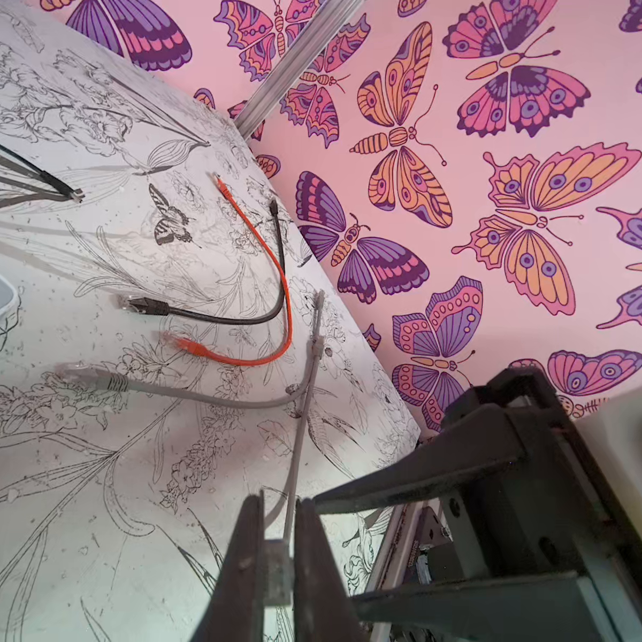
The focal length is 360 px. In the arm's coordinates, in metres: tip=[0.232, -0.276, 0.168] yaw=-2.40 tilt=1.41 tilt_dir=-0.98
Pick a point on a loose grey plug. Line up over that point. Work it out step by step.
Loose grey plug: at (96, 378)
Where the gripper would land: (33, 638)
Error right in the image ≈ -0.027 m (measured parallel to the ground, though from here the point appears right of the landing spot)
Error up in the image ≈ 0.120 m
Image right, in the arm's axes = (cos(yaw), sin(yaw)) = (cos(-2.40), sin(-2.40)) = (-0.737, -0.675)
Image up, in the arm's axes = (-sin(yaw), cos(yaw)) = (0.675, -0.737)
Move = error right × image right + error up × image up = -0.027 × (-0.737, -0.675) + 0.120 × (0.675, -0.737) = (0.101, -0.070) m
Goal = tip + move = (0.232, -0.276) + (0.101, -0.070) = (0.333, -0.346) m
Length of the move = √(0.101² + (-0.070)²) = 0.123 m
Lined up before moving (within 0.02 m)? 0.123 ≥ 0.02, so no
